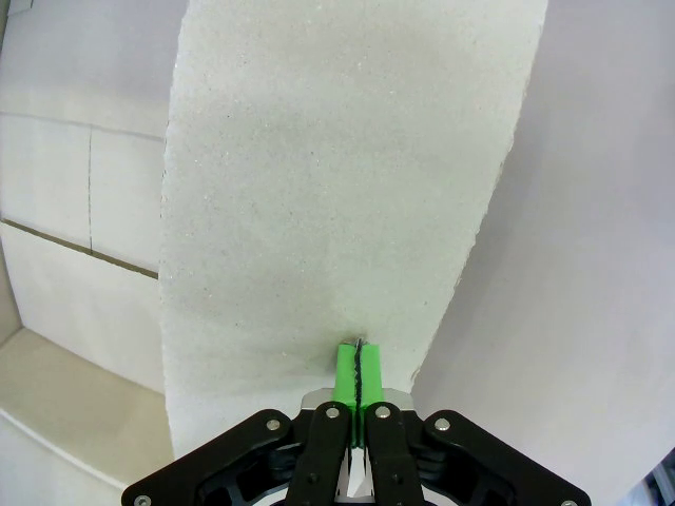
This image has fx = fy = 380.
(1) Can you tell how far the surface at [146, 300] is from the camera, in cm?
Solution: In this image, the depth of the surface at [146, 300] is roughly 25.0 cm.
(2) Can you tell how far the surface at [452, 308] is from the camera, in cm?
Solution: In this image, the depth of the surface at [452, 308] is roughly 22.6 cm.
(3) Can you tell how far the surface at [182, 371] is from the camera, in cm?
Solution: In this image, the depth of the surface at [182, 371] is roughly 13.9 cm.
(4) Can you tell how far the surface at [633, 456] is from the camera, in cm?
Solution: In this image, the depth of the surface at [633, 456] is roughly 27.4 cm.
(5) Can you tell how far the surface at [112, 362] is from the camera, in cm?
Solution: In this image, the depth of the surface at [112, 362] is roughly 28.6 cm.
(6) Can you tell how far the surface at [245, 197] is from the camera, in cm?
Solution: In this image, the depth of the surface at [245, 197] is roughly 10.7 cm.
